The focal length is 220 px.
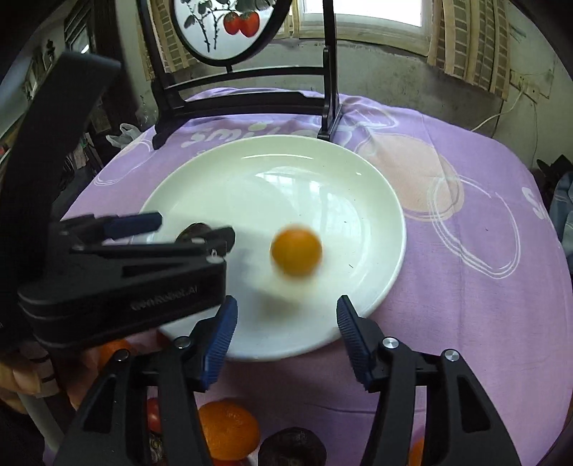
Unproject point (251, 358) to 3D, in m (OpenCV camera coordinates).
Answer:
(-0.020, 0.065, 0.112)

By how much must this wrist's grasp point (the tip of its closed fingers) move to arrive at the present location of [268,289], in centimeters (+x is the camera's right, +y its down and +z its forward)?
(-1.6, -0.1, 4.3)

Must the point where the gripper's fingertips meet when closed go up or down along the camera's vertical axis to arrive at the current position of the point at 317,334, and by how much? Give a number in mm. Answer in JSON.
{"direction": "down", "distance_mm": 20}

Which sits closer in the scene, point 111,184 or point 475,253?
point 475,253

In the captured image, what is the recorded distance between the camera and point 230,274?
0.596ft

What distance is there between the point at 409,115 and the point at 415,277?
33.6 centimetres

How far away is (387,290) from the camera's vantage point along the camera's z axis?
0.427 ft

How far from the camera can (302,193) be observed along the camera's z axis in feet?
0.759

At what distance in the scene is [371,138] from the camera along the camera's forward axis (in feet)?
0.927

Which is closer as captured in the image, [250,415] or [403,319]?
[250,415]

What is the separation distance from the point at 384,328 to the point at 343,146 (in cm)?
24.3

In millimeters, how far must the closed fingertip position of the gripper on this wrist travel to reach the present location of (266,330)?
35

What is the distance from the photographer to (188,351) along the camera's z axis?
7.1 cm

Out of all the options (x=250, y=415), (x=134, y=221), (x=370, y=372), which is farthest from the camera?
(x=134, y=221)

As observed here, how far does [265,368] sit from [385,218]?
6.21 inches

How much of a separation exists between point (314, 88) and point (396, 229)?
90.9 cm

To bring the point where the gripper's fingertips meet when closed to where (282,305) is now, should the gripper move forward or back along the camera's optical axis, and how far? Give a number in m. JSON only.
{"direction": "forward", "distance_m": 0.033}

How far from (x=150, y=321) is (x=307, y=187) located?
203mm

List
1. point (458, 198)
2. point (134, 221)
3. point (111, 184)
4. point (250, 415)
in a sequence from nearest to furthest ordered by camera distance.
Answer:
1. point (250, 415)
2. point (134, 221)
3. point (458, 198)
4. point (111, 184)

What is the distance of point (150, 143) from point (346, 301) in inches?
19.61

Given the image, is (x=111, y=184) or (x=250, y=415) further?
(x=111, y=184)

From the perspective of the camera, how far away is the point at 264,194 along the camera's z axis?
0.236 m

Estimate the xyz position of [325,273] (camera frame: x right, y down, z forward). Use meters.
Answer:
(0.030, 0.023, 0.175)

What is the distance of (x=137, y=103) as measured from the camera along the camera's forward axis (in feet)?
3.318

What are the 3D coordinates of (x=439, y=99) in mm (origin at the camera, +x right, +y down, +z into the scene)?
(623, -595, 595)

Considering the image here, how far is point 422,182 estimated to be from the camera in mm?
224

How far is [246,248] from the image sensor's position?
19.6cm
